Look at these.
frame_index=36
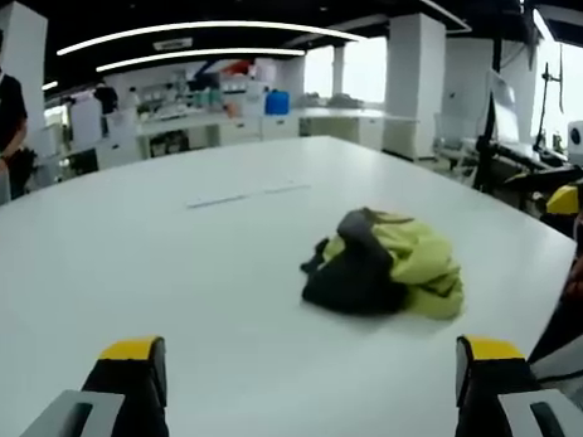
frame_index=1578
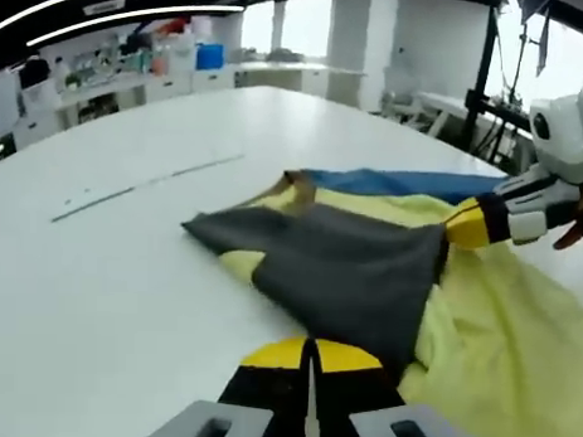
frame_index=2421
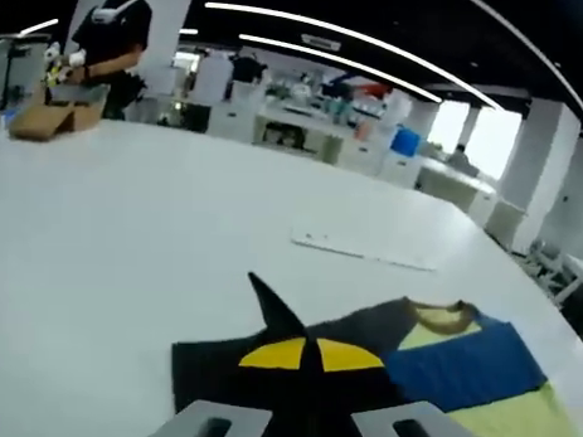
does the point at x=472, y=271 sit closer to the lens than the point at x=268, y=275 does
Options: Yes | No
No
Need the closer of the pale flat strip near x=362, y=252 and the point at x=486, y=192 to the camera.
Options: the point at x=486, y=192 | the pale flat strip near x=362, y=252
the pale flat strip near x=362, y=252
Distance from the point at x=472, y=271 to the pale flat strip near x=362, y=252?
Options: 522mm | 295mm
295mm
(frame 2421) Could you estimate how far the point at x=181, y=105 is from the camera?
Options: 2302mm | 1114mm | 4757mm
2302mm
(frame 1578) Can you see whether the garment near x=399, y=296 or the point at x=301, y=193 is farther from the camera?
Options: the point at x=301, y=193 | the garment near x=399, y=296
the point at x=301, y=193
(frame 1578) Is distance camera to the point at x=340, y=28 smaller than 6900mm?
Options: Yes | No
Yes
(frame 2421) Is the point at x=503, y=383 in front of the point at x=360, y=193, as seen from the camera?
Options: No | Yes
Yes
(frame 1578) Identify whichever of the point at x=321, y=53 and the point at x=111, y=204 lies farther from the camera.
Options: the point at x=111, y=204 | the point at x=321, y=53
the point at x=321, y=53
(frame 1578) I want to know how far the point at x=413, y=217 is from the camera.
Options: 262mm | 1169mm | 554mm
262mm
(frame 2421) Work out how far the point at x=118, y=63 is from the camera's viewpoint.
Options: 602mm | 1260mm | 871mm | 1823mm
871mm
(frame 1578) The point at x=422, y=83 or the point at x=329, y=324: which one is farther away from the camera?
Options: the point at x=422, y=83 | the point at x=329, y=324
the point at x=422, y=83
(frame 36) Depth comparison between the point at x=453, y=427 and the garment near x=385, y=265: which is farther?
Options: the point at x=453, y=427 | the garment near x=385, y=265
the garment near x=385, y=265
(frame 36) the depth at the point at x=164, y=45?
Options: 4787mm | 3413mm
4787mm
